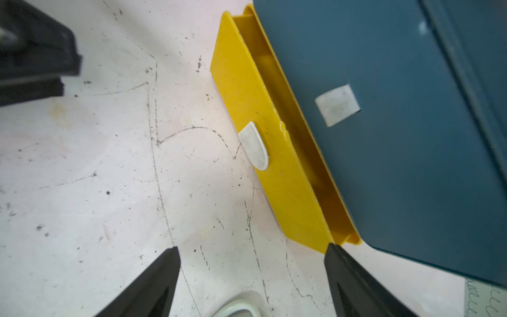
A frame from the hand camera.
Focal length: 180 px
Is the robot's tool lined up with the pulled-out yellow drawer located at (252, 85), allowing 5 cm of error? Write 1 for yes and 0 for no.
0
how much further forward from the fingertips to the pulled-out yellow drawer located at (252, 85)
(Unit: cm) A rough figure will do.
8 cm.
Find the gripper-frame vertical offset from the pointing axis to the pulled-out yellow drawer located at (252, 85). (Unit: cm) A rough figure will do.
7 cm up.
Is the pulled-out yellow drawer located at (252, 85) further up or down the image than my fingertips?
Up.
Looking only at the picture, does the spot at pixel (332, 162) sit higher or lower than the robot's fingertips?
Higher.
